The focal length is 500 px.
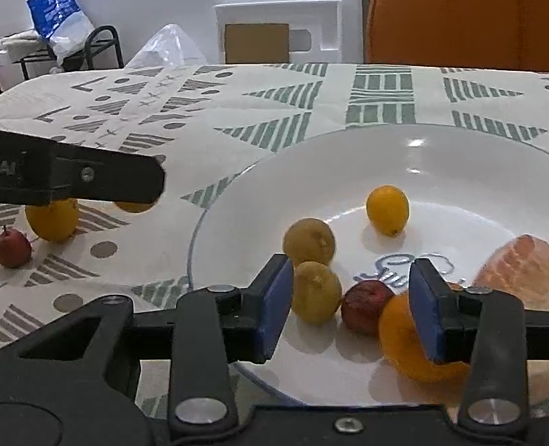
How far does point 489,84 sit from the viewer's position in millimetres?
426

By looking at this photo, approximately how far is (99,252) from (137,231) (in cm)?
2.8

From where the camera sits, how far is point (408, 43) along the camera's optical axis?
0.63 meters

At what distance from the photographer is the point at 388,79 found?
45.9 centimetres

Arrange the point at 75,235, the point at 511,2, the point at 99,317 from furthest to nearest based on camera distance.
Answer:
the point at 511,2 > the point at 75,235 > the point at 99,317

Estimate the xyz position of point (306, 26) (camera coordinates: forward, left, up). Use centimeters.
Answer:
(164.7, -10.2, 68.2)

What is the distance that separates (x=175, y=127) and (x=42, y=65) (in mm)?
1910

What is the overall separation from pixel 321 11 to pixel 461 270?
5.107 ft

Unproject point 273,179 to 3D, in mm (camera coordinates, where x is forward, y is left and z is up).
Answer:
(280, 1, 24)

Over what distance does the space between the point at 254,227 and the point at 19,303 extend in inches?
5.79

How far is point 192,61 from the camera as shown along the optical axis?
169.8 cm

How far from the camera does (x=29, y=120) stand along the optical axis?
48.6 centimetres

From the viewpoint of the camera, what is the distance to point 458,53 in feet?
2.13

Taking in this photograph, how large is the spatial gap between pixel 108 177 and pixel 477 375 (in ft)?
0.43

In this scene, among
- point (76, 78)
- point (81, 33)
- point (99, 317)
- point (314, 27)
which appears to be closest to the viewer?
point (99, 317)

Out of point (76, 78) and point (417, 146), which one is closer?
point (417, 146)

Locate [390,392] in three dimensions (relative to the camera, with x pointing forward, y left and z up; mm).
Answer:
(187, -44, -69)

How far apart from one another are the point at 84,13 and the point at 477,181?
6.687 ft

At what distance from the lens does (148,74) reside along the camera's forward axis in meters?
0.55

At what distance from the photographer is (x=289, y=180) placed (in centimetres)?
28.3

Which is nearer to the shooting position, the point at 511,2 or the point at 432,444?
the point at 432,444

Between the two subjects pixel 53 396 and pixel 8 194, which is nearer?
pixel 53 396

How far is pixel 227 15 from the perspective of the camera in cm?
168.5
